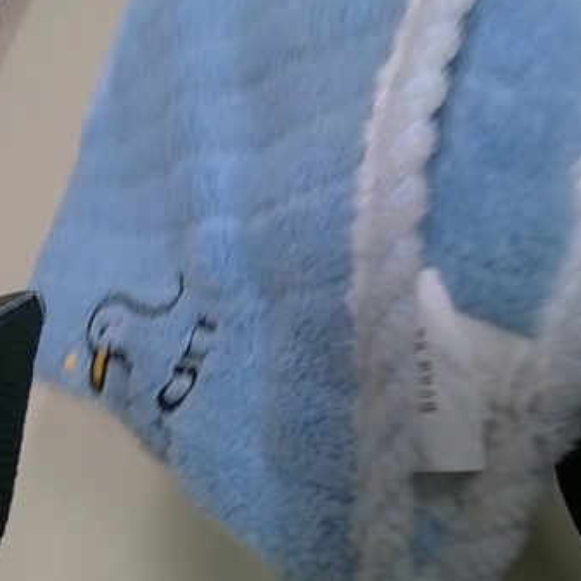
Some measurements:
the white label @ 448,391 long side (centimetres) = 1.9
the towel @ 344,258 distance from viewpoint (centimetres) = 8.8
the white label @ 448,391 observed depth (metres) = 0.076
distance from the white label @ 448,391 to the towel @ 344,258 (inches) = 0.8
